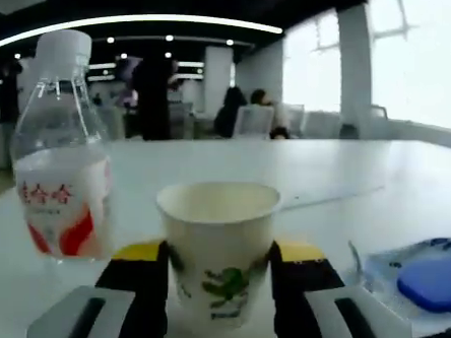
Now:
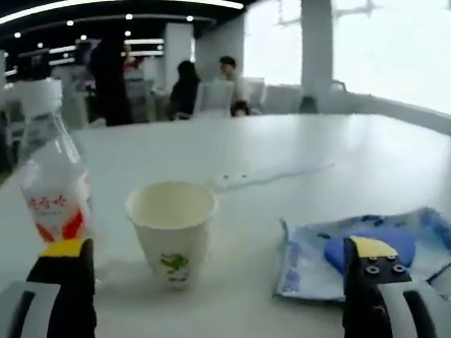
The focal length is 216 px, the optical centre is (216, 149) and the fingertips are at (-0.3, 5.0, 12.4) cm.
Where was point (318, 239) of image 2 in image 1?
[390, 268]
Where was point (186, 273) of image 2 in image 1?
[241, 304]
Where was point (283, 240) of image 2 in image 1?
[356, 270]
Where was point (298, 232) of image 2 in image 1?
[370, 261]
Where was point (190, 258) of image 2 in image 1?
[250, 280]
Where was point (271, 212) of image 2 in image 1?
[324, 237]
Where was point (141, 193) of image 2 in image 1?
[183, 189]
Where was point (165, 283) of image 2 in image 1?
[205, 323]
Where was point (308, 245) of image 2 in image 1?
[380, 275]
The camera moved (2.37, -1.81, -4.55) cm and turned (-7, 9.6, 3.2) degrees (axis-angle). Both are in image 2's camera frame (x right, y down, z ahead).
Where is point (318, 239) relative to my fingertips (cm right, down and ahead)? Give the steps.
In image 1: (390, 268)
Lens distortion: too large to triangulate
Depth by eye ≈ 19.9 cm
Right of the camera ≈ 11.0 cm
Down from the camera ≈ 9.6 cm
From the fingertips = (right, down, depth) - fingertips = (11.0, 9.6, 19.9) - (-0.3, 5.0, 12.4) = (11.3, 4.6, 7.5) cm
Is that point where the fingertips would close? no
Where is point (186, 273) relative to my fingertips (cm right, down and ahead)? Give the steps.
In image 1: (241, 304)
Lens distortion: too large to triangulate
Depth by eye ≈ 14.9 cm
Right of the camera ≈ -2.4 cm
Down from the camera ≈ 9.8 cm
From the fingertips = (right, down, depth) - fingertips = (-2.4, 9.8, 14.9) - (-0.3, 5.0, 12.4) = (-2.1, 4.8, 2.5) cm
Is that point where the fingertips would close? no
